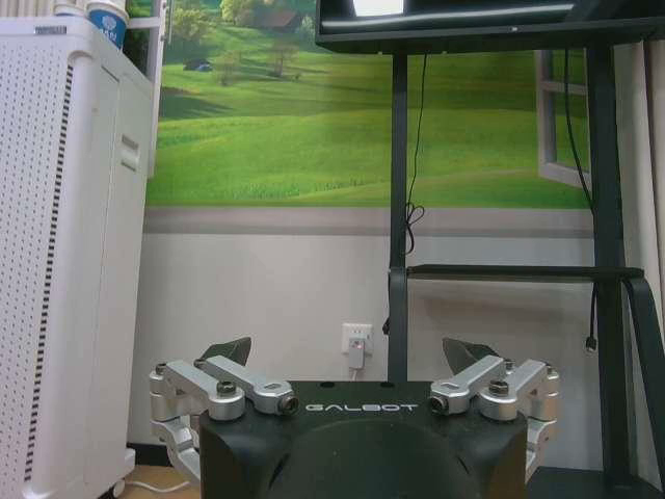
Tell which is farther away: pixel [634, 221] or pixel [478, 270]. Answer: pixel [634, 221]
quick check: pixel [23, 375] or pixel [502, 344] closer to cam? Answer: pixel [23, 375]
Does pixel [605, 103] or pixel [383, 88] sit farther from the camera? Answer: pixel [383, 88]
Please determine how far apart pixel [605, 103] and pixel [634, 221] are. Use millimeters. A rough figure will do. Answer: 308
How far from the camera would you say pixel [505, 293] is (millimeters)? A rough figure will do. Answer: 1137
